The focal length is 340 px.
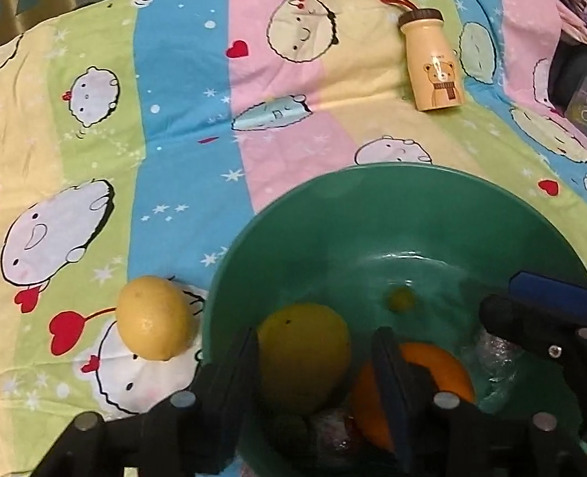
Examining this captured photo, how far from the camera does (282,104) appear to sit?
1.384ft

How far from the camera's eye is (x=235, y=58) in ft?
1.201

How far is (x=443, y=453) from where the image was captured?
5.9 centimetres

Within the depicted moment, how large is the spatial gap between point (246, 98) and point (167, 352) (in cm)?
32.4

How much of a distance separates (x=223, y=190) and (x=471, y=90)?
1.395 feet

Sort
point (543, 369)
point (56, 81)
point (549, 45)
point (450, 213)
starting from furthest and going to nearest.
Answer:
point (549, 45)
point (56, 81)
point (450, 213)
point (543, 369)

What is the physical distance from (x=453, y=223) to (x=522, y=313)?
4.78 inches

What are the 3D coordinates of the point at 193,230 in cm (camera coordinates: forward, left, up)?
(28.8, 8.8, 0.7)

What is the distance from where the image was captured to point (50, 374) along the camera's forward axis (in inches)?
7.85

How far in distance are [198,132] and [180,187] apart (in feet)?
0.367

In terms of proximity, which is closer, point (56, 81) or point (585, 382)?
point (585, 382)

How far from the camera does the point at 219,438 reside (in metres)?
0.069

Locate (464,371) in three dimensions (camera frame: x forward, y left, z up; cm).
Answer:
(14.6, -8.6, -6.7)

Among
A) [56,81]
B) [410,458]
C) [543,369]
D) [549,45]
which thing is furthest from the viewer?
[549,45]

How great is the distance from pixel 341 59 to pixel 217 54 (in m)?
0.158

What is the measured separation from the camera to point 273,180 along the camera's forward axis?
31.9 cm

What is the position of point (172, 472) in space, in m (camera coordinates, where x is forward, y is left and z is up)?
(0.052, 0.025, -0.046)

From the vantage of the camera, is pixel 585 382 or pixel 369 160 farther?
pixel 369 160

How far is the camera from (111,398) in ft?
0.627

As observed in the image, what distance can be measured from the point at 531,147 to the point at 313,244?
1.170 feet

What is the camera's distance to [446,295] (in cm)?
21.9

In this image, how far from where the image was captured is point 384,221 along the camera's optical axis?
9.01 inches
